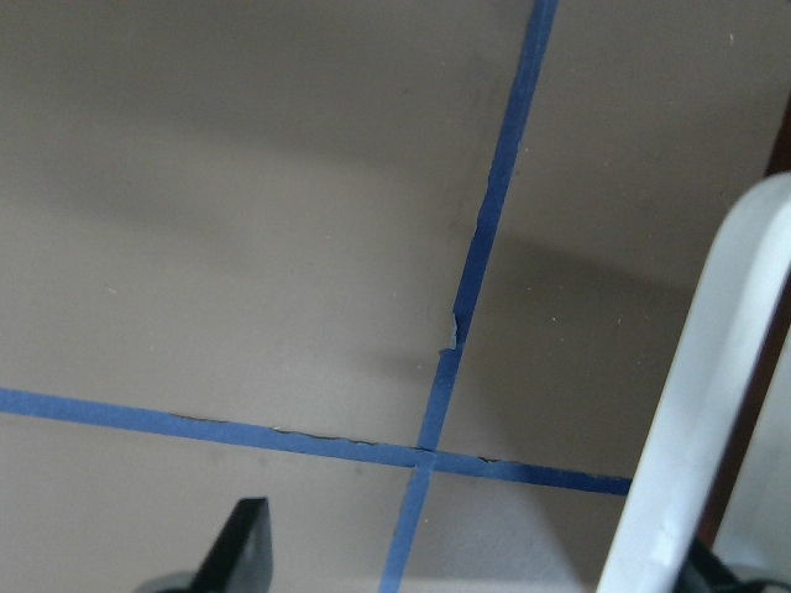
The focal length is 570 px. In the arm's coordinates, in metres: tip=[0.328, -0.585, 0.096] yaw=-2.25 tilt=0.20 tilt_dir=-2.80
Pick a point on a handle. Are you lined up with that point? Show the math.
Handle: at (705, 408)
Where the gripper would land: (387, 385)
Error right in the picture ~ 0.059 m
Error up in the picture ~ 0.036 m (as if seen from straight overhead; perspective puts the point's pixel below the landing spot)
Picture right, in the arm's axes = (cos(yaw), sin(yaw)) = (cos(-2.25), sin(-2.25)) = (-0.628, -0.778)
Picture up, in the arm's axes = (-sin(yaw), cos(yaw)) = (0.778, -0.628)
Move = error right * picture right + error up * picture up = 0.059 * (-0.628, -0.778) + 0.036 * (0.778, -0.628) = (-0.009, -0.069) m
Target = tip + move = (0.328, -0.585) + (-0.009, -0.069) = (0.319, -0.654) m
Length of the move = sqrt((-0.009)**2 + (-0.069)**2) = 0.070 m
Lined up (within 0.02 m)? 0.070 >= 0.02, so no
